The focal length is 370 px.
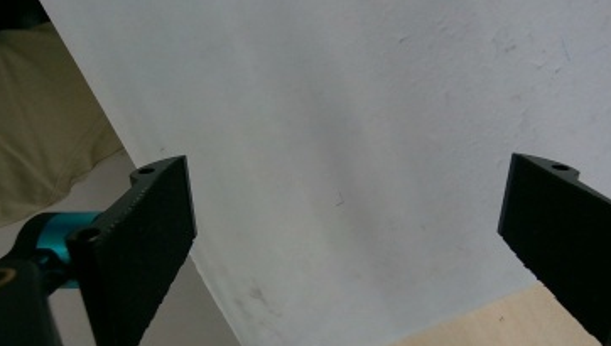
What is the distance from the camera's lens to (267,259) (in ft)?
0.732

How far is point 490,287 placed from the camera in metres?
0.226

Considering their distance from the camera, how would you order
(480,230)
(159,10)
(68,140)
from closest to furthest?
(159,10), (480,230), (68,140)

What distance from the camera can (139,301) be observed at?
7.6 centimetres

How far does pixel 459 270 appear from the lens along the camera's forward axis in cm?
22.5

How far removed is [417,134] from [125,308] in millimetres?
176

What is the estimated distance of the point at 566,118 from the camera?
20.7cm

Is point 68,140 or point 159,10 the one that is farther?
point 68,140

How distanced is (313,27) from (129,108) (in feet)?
0.367

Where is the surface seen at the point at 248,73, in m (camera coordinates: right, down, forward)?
(-0.031, -0.055, 0.203)

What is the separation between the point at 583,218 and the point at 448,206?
14.0 cm

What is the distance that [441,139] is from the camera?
0.687ft

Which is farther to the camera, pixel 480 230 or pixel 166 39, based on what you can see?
pixel 480 230

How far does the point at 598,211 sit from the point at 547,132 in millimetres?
158

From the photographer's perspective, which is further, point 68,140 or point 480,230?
point 68,140

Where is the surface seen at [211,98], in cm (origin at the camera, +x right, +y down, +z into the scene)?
(-5.2, -4.1, 20.5)

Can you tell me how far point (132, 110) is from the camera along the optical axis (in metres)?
0.207

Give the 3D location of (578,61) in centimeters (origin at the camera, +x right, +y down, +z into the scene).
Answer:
(15.2, -6.2, 20.1)

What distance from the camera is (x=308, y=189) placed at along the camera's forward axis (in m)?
0.215

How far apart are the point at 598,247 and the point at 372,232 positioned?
0.483 feet

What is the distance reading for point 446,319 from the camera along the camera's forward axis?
231 mm

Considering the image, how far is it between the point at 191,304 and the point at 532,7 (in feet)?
3.040

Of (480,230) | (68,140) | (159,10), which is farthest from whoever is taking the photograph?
(68,140)
